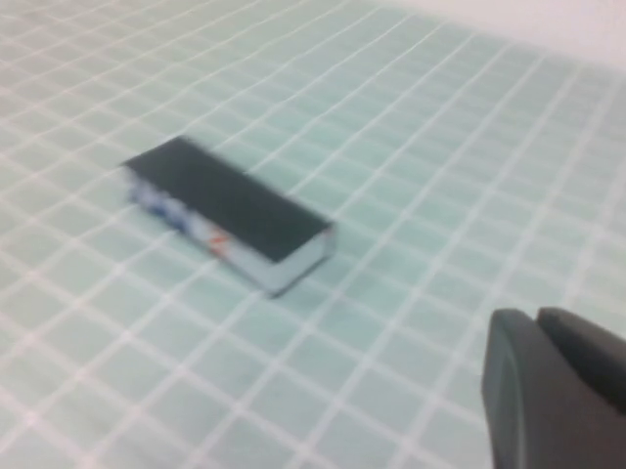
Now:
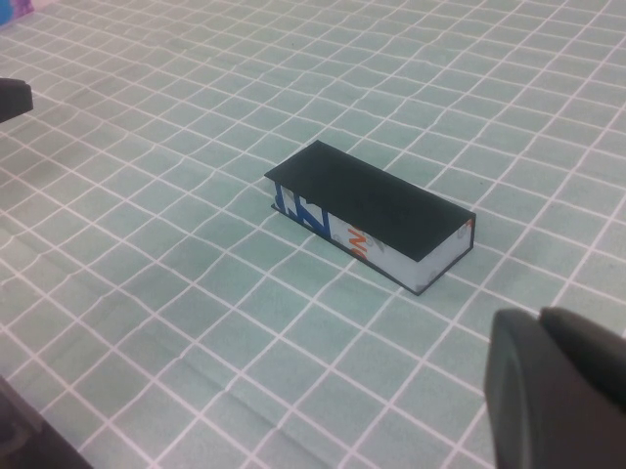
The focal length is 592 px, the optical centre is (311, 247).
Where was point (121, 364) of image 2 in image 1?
out of view
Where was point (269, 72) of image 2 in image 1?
[137, 59]
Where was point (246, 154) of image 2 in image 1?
[105, 140]
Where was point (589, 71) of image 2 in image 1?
[445, 100]
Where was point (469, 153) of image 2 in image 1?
[332, 164]
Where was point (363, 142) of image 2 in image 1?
[230, 141]
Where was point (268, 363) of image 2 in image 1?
[112, 363]
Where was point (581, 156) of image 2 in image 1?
[433, 177]
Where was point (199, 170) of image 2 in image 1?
[49, 152]
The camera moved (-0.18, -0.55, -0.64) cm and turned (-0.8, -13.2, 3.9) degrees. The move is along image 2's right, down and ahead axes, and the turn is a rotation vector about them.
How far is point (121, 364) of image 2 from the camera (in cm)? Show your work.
In image 1: out of view, so can't triangulate
Estimated depth ≈ 40.6 cm
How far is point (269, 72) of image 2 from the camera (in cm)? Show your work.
In image 1: (137, 59)
Lens distortion: small
Without the rotation = (137, 59) rotated by (0.8, 13.2, -3.9) degrees = (266, 65)
Disparity in y = 65 - 72 = -7 px, too small to triangulate
Estimated depth ≈ 68.6 cm
